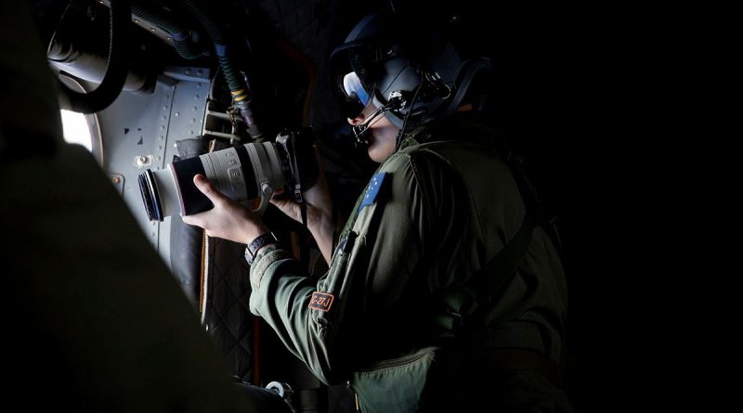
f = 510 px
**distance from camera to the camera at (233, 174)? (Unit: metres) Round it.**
0.83

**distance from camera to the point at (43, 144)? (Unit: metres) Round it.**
0.31

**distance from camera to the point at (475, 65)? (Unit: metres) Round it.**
0.81

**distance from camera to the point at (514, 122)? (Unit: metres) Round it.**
1.25

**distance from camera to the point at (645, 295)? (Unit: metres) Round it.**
1.17

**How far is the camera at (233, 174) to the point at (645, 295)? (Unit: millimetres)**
951

